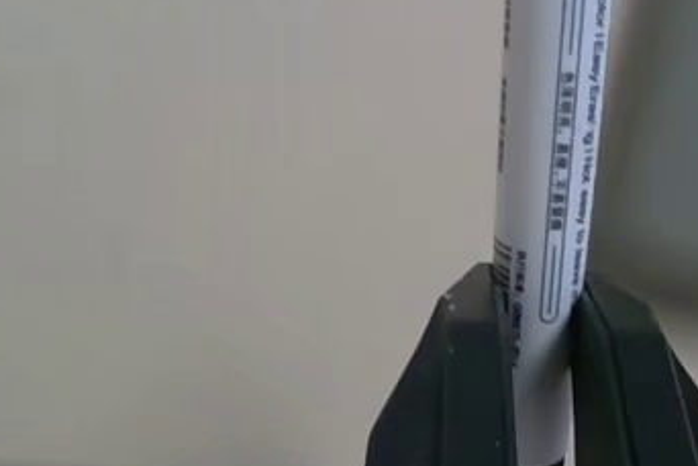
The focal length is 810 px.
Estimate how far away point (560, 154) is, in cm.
10.7
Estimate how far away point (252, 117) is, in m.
0.297
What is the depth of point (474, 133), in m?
0.285
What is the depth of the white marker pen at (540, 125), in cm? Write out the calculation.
Actual span: about 1.3 cm
Endpoints: (500, 124), (598, 128)
Span in the image = sqrt((598 - 500)^2 + (128 - 124)^2) = 98 px
Depth = focal length * actual span / span in the image = 810 * 1.3 / 98 = 10.7 cm
